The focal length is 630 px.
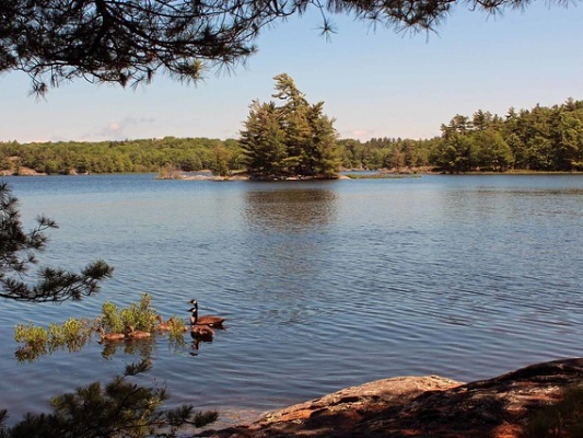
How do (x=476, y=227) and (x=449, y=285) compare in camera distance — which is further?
(x=476, y=227)

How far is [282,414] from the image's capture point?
25.3 ft

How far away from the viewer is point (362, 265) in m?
21.8

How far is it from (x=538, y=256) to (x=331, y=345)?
13425mm

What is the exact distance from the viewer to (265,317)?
14876 mm

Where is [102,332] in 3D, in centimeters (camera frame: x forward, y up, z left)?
(1297, -234, 392)

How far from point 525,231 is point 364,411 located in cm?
2600

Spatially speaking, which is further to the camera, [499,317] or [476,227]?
[476,227]

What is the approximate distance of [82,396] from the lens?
5461mm

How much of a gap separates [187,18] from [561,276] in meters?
15.9

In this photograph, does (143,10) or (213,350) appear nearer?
(143,10)

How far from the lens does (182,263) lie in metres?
23.0

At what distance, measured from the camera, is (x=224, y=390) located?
32.4ft

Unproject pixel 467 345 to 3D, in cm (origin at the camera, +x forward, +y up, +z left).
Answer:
(1199, -240, -334)

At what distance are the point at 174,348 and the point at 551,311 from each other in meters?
8.71

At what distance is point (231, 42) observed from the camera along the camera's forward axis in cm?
699

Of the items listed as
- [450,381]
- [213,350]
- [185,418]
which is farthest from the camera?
[213,350]

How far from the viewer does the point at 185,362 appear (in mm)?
11374

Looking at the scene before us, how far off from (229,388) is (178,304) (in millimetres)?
6756

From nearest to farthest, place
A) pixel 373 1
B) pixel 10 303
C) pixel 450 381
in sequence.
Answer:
pixel 373 1 < pixel 450 381 < pixel 10 303

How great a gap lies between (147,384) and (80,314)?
5766 mm

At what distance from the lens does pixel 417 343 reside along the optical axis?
12330 mm

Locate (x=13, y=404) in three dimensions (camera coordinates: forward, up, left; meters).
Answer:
(9.33, -2.76, 4.14)
